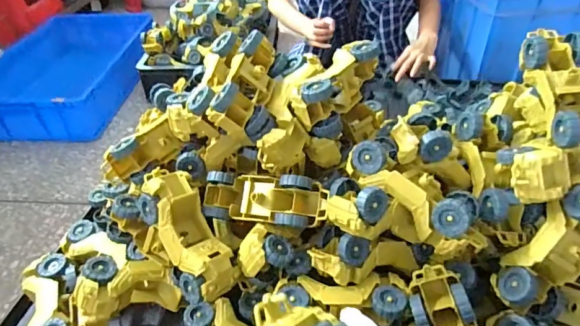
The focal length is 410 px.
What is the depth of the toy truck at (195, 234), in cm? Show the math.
Endpoints: (154, 170), (223, 294)
Real size ≈ 17.5 cm
Apparent size = √((223 − 154)² + (294 − 170)²) = 142 px
Distance from the camera = focal length × real size ÷ apparent size = 410 × 17.5 ÷ 142 = 50.5 cm
